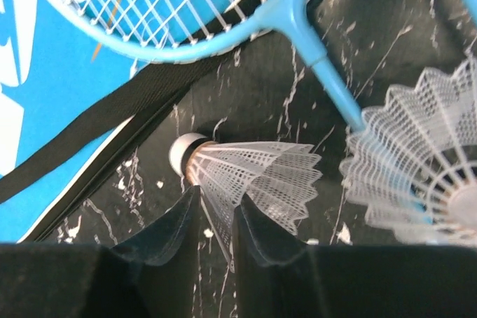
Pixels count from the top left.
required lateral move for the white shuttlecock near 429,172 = right
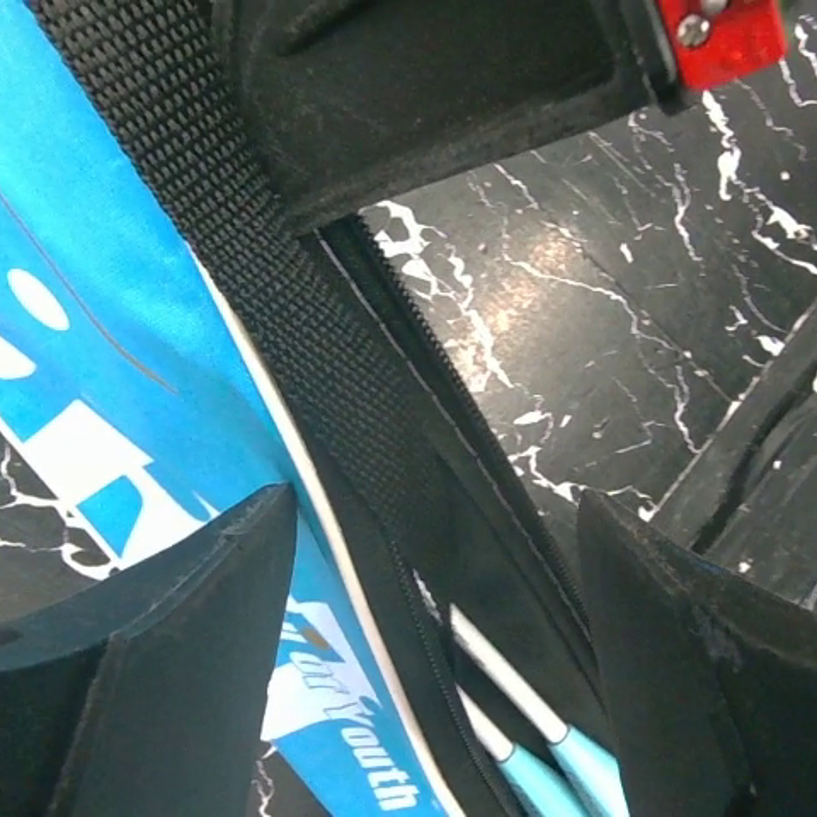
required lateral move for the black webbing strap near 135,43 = left
